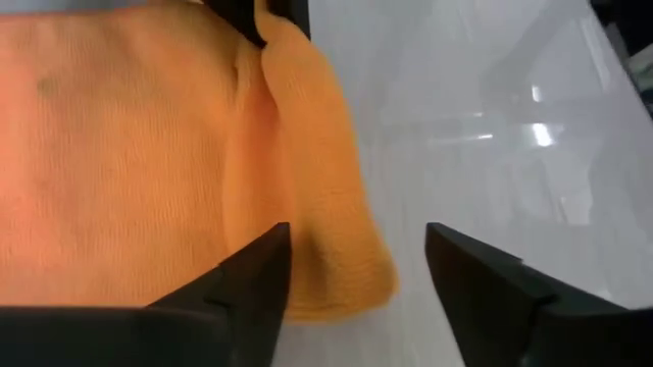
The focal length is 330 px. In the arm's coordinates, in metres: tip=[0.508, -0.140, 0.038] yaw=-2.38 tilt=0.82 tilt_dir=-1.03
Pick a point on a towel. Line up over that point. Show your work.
Towel: at (153, 162)
Going straight down, the gripper lands at: (357, 247)
Offset right in the picture ~ -0.081 m
Offset up in the picture ~ 0.041 m
Picture right, in the arm's axes = (cos(yaw), sin(yaw)) = (cos(-2.38), sin(-2.38)) = (-0.724, -0.690)
Picture up, in the arm's axes = (-sin(yaw), cos(yaw)) = (0.690, -0.724)
Move = offset right * picture right + offset up * picture up = -0.081 * (-0.724, -0.690) + 0.041 * (0.690, -0.724) = (0.087, 0.026) m
Target = tip + move = (0.508, -0.140) + (0.087, 0.026) = (0.595, -0.114) m
Length of the move = sqrt(0.087**2 + 0.026**2) = 0.091 m
Lined up before the move (within 0.02 m)? 0.091 >= 0.02, so no
